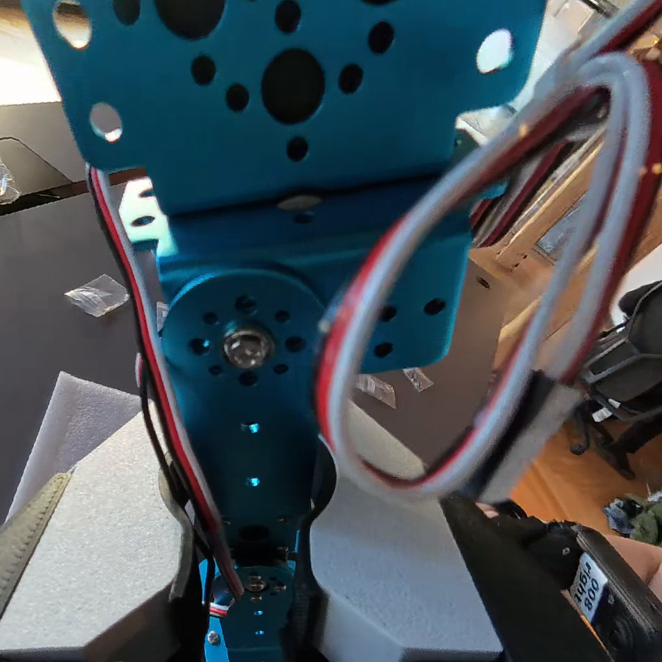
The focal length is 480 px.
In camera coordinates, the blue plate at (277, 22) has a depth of 6.4cm.
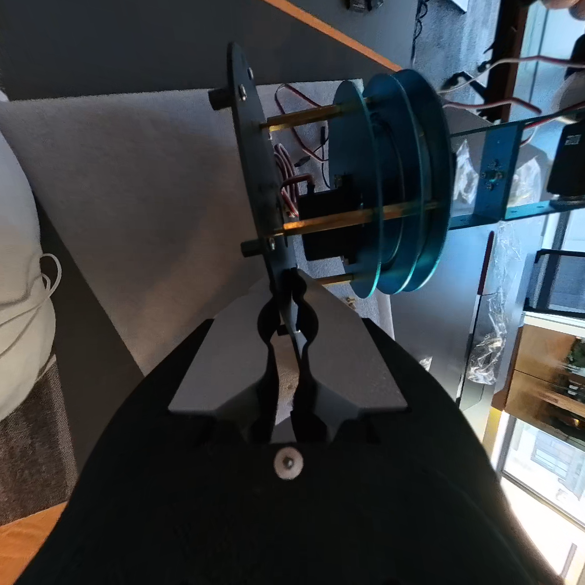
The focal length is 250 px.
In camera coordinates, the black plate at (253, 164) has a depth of 9.2cm.
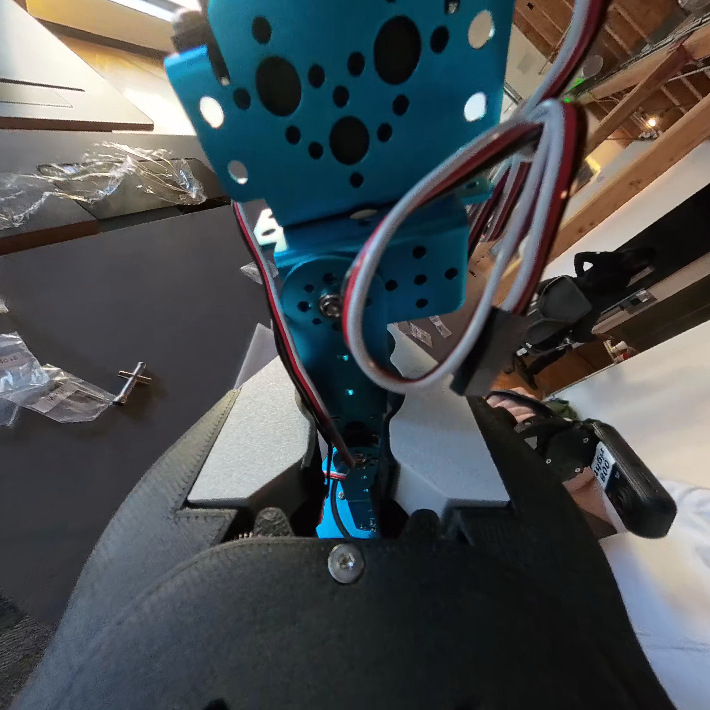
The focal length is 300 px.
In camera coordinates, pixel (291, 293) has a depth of 7.0cm.
